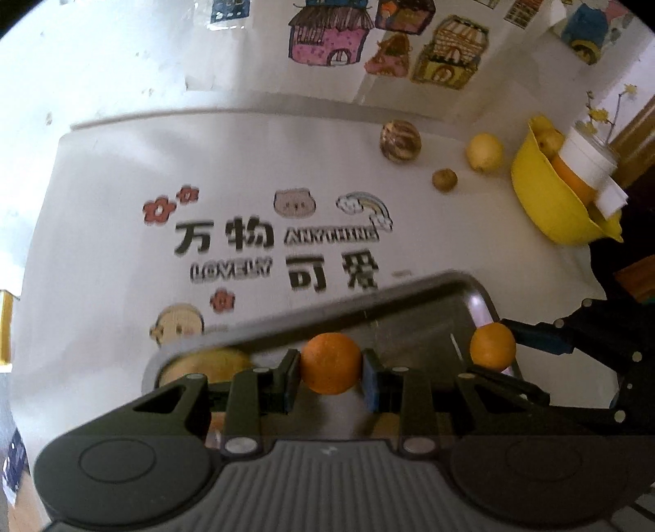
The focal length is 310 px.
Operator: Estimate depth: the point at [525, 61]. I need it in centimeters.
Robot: 24.8
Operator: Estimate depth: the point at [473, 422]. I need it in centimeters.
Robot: 6.5
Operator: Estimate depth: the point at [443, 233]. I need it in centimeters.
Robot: 30.4
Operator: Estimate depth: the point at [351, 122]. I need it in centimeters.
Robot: 33.6
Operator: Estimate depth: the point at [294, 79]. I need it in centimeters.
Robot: 26.4
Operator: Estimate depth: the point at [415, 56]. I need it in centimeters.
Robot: 25.0
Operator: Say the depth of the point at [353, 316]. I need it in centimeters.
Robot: 23.1
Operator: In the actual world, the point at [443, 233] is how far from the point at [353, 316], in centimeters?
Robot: 14.8
